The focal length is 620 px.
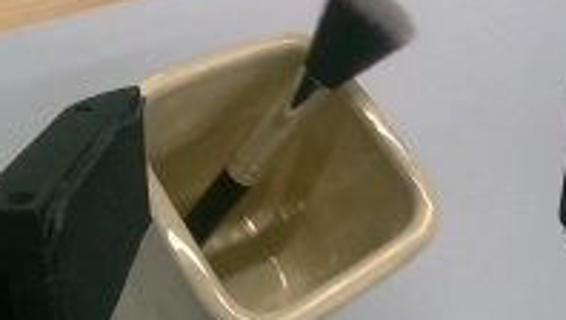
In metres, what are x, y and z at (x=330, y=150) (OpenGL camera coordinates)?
(0.017, 0.004, -0.218)

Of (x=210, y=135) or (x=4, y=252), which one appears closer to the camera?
(x=4, y=252)

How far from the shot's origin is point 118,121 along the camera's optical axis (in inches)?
3.57

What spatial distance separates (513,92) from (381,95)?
96 millimetres

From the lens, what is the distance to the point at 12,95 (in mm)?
284

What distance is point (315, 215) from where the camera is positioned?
0.799ft

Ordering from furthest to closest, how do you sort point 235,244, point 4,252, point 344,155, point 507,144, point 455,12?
point 455,12 → point 507,144 → point 235,244 → point 344,155 → point 4,252

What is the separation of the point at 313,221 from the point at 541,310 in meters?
0.149

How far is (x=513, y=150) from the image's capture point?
0.364 metres

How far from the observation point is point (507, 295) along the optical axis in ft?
1.035

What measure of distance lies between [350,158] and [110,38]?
166 millimetres

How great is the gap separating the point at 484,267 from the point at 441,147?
0.070 metres

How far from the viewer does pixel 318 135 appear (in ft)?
0.726

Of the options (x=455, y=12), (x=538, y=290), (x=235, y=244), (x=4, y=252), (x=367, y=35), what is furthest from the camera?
(x=455, y=12)

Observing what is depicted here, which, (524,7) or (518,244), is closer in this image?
(518,244)

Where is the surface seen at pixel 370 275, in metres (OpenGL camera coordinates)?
(0.024, -0.031, -0.171)

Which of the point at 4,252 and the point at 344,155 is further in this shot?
the point at 344,155

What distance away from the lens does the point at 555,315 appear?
319mm

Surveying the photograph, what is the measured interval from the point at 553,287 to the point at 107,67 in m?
0.256

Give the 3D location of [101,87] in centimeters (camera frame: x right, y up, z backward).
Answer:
(-8.8, 3.6, -30.1)

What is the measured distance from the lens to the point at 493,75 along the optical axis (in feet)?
1.278

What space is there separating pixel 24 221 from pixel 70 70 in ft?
0.813

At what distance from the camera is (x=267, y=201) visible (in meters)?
0.272
